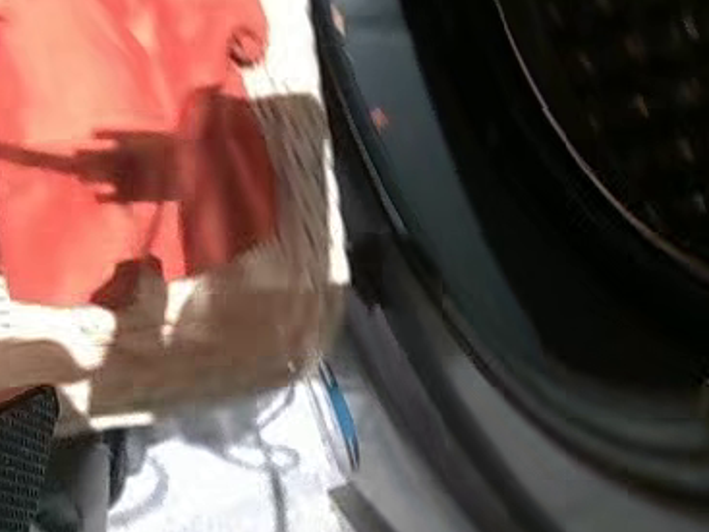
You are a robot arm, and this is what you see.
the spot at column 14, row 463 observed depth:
0.089 m
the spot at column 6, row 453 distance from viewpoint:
0.088 m
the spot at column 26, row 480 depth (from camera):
0.092 m
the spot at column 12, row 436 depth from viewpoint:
0.090 m
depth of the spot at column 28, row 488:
0.092 m
